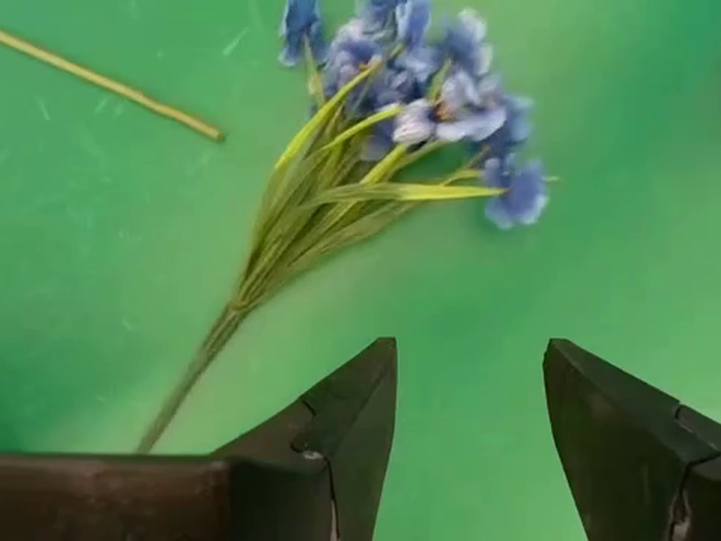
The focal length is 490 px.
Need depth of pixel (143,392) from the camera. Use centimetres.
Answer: 26.7 centimetres
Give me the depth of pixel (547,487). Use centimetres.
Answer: 25.5 centimetres
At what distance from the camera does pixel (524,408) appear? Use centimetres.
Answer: 25.6 centimetres
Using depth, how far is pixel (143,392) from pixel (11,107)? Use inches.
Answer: 6.4 inches
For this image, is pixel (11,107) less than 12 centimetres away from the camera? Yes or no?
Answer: no
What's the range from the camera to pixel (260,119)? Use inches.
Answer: 10.3 inches
